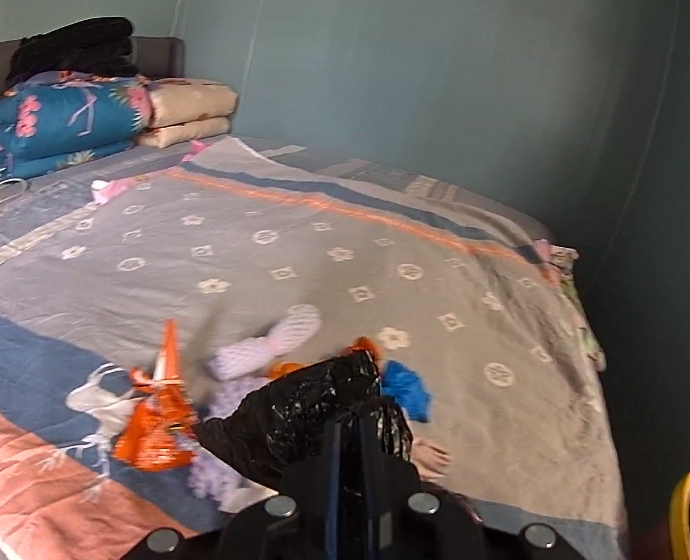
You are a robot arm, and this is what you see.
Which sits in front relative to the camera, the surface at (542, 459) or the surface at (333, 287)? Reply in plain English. I'd say the surface at (542, 459).
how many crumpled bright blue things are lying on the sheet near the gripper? there's just one crumpled bright blue thing there.
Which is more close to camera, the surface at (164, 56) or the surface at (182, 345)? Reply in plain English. The surface at (182, 345) is nearer the lens.
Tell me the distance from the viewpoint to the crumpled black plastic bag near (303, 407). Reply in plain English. Approximately 14.7 cm.
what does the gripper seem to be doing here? picking up litter from a bed
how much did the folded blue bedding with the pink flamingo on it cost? can't tell from a photo
